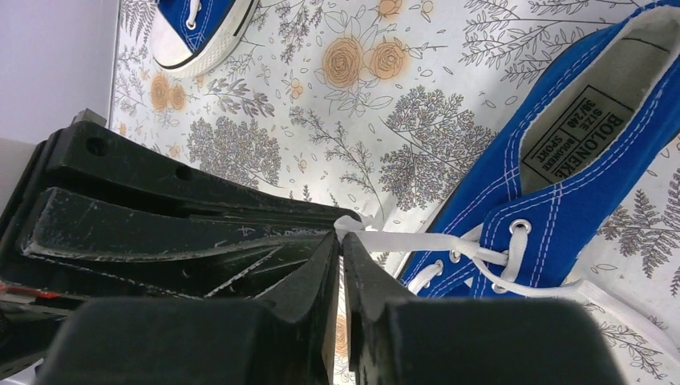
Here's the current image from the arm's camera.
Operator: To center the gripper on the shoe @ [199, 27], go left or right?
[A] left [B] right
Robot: A
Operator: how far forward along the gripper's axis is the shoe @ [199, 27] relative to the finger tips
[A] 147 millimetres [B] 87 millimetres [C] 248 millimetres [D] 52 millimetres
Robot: C
